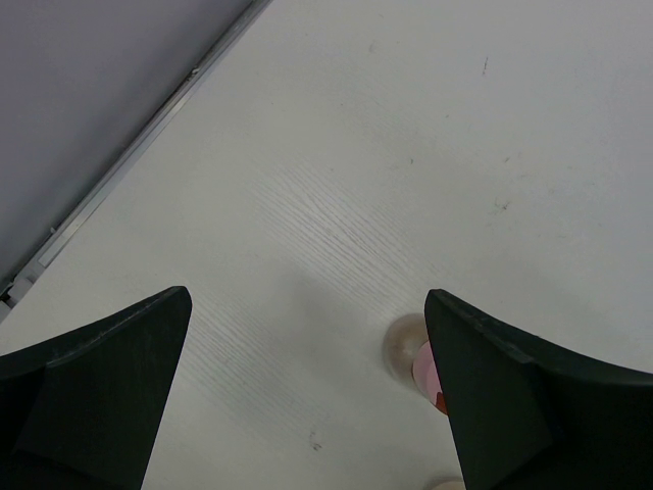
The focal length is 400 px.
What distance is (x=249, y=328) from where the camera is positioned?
1.155ft

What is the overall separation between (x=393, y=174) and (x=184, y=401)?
0.274 metres

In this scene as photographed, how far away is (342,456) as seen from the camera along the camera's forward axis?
350mm

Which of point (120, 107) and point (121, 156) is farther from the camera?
point (121, 156)

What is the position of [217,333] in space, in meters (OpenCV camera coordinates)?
(-0.092, 0.072, 0.351)

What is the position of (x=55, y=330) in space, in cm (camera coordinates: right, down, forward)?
(-23.5, 6.9, 34.6)

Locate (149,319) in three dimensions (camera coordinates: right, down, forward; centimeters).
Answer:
(-5.1, 2.0, 11.6)

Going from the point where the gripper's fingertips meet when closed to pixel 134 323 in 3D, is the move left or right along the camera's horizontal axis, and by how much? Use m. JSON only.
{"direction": "left", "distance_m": 0.045}

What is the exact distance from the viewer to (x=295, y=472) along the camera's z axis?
0.348 meters

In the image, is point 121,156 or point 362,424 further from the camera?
point 121,156

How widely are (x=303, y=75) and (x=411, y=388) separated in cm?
29.9

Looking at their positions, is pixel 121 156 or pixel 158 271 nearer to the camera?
pixel 158 271

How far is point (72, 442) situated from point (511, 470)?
0.300ft

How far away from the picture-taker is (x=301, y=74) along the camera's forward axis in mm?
363

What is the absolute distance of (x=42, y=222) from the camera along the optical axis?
14.52 inches

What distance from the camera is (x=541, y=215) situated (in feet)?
1.196

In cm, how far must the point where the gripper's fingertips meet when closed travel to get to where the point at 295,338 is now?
21.3

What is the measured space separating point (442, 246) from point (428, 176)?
0.065m

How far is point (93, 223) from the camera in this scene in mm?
352

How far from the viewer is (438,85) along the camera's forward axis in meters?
0.366

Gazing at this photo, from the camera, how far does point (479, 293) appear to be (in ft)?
1.181

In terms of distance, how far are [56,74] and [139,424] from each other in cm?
27.7

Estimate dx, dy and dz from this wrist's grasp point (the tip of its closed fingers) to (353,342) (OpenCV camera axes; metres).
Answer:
(0.033, 0.064, 0.205)

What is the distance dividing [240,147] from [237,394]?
21.9cm

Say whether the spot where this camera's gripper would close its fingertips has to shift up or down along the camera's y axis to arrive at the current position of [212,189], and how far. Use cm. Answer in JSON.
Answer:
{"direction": "up", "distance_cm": 7.2}
